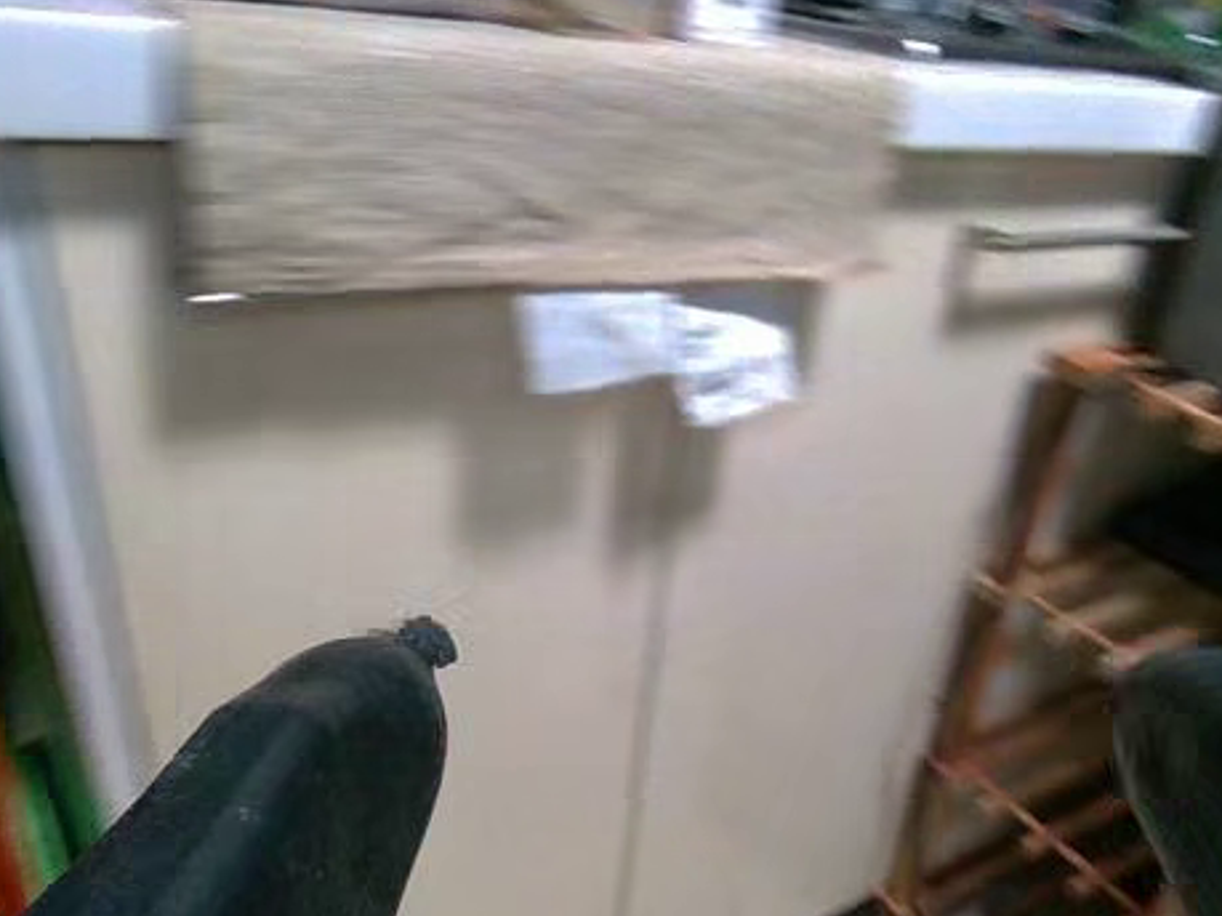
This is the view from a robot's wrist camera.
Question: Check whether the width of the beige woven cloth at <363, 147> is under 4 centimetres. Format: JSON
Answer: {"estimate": false}

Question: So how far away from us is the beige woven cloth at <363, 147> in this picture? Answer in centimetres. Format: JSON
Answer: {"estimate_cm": 39.1}

